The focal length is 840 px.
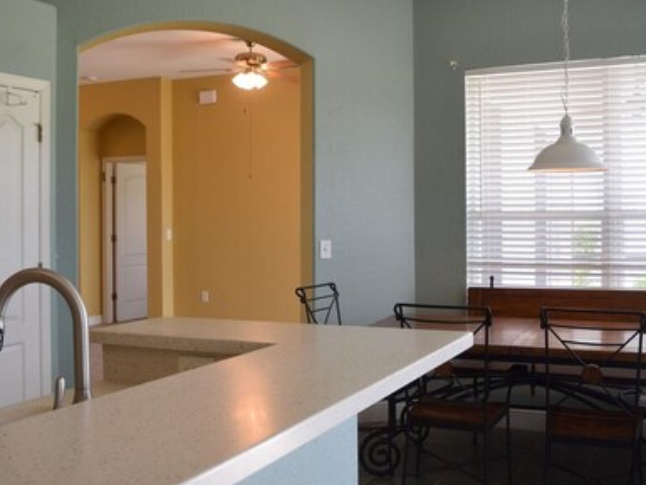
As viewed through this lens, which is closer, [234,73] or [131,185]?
[234,73]

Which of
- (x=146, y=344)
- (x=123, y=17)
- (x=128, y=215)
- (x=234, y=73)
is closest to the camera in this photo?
(x=146, y=344)

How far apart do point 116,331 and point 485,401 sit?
7.11ft

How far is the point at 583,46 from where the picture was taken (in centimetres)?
501

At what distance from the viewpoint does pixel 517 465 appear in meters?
4.42

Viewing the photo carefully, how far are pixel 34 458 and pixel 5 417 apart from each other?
0.85 m

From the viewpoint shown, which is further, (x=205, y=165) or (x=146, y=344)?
(x=205, y=165)

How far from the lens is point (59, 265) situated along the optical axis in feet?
14.4

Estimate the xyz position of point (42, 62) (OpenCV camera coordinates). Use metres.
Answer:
(-1.42, -0.91, 4.14)

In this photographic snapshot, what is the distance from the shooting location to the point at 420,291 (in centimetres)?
547

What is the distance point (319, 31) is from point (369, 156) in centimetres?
84

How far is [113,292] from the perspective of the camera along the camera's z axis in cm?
995

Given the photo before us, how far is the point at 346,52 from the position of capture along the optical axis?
5.22 m

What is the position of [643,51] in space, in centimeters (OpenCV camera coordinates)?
(185, -111, 489)

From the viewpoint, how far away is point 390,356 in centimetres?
165

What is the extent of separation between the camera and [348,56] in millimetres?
5221

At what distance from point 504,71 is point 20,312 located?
3194 mm

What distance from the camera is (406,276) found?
5.44m

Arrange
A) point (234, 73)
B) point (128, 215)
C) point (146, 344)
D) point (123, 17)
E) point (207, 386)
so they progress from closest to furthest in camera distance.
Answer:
point (207, 386), point (146, 344), point (123, 17), point (234, 73), point (128, 215)

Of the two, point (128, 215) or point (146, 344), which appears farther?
point (128, 215)

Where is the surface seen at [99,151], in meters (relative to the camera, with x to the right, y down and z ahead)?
(-2.68, -1.09, 9.90)

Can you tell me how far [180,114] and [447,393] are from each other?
18.3 feet

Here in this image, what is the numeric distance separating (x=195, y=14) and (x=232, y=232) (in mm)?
3957
